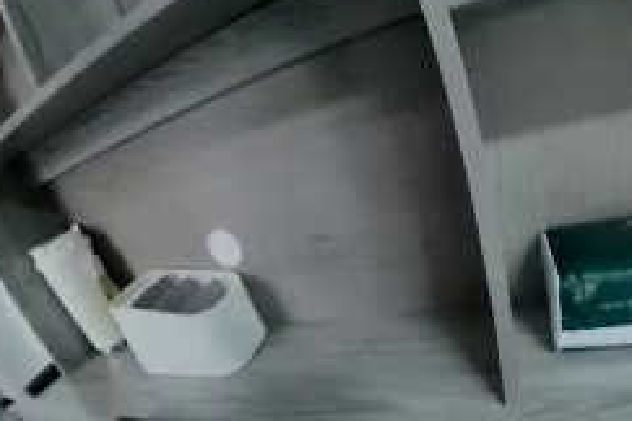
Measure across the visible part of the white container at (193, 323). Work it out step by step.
Actual size: about 12.9 cm
Edges: (187, 271), (187, 375)
Size in the image = 375 - 271 = 104 px
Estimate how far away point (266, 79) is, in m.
0.351
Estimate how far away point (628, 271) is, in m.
0.229
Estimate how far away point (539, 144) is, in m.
0.287
